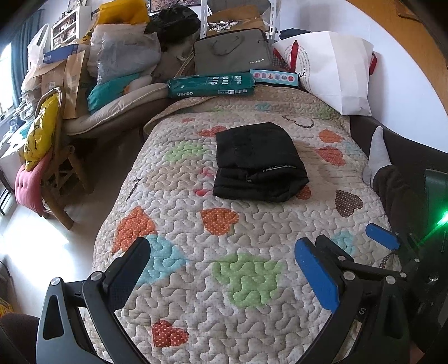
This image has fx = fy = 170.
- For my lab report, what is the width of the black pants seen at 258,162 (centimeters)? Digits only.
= 16
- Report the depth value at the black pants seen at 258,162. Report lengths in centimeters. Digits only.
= 29
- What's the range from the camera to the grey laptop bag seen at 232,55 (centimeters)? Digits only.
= 65
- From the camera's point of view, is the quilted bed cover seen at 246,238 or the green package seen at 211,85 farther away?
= green package
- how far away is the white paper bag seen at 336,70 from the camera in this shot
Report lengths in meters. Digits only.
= 0.40
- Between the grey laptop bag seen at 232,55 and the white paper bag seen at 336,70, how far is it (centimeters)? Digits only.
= 49
